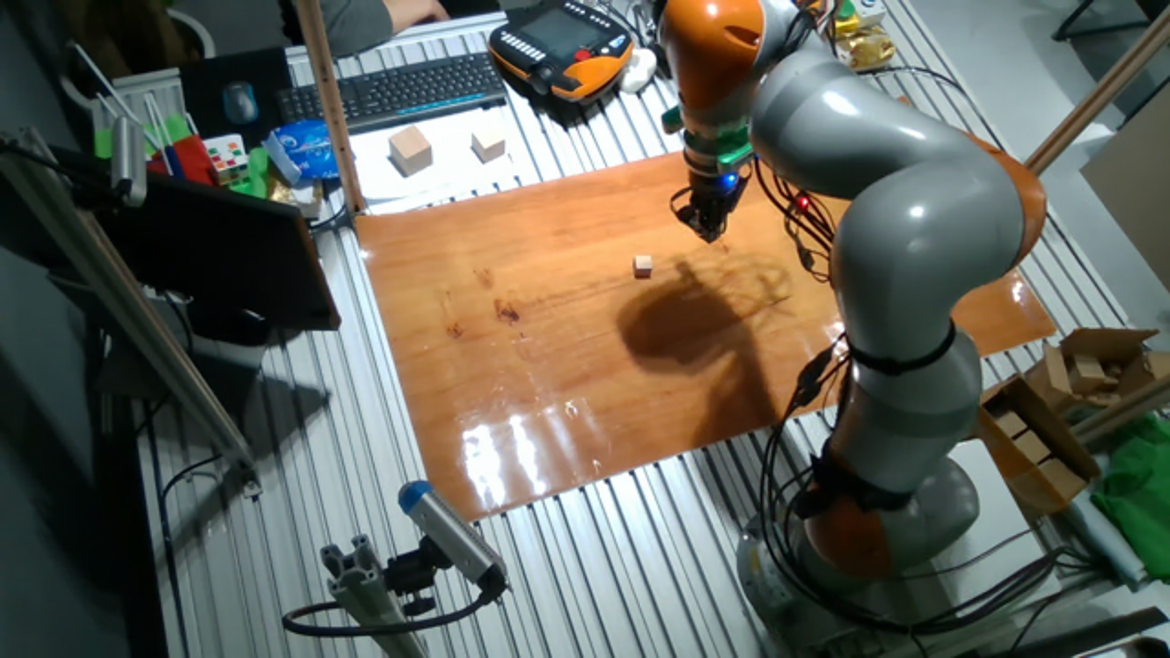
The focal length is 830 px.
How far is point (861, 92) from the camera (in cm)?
86.8
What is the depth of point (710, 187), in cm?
121.2
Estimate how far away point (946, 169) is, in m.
0.789
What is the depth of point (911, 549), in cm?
94.7
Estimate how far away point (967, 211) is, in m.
0.750
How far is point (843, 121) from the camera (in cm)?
85.9
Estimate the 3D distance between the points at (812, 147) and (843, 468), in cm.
36.1
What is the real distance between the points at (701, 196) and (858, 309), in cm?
47.8
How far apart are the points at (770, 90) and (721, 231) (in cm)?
43.8
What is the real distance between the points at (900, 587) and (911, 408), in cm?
25.7
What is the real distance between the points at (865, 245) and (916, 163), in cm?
13.3
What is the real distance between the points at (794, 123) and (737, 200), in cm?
42.1
